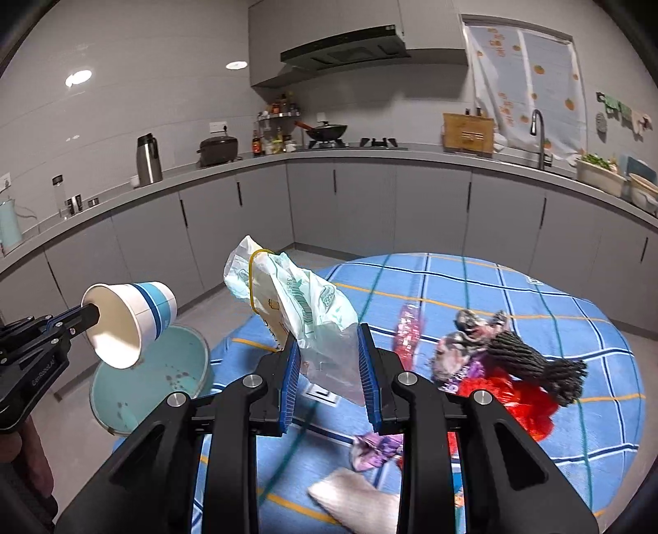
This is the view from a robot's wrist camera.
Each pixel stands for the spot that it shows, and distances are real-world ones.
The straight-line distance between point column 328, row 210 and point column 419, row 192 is 2.1 feet.
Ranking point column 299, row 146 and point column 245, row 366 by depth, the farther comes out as point column 299, row 146.
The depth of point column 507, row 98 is 3.7 feet.
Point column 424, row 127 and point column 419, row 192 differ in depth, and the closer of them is point column 419, row 192.
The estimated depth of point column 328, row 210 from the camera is 5.6 feet.
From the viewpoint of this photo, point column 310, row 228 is 6.1 feet away.
